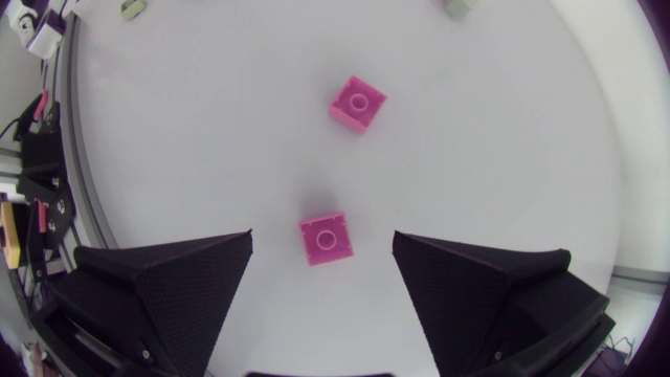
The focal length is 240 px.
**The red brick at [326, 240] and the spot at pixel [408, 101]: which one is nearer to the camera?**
the red brick at [326, 240]

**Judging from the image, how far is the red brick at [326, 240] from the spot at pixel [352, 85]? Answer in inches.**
around 4.5 inches

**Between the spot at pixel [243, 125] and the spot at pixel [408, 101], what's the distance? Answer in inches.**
around 5.5 inches

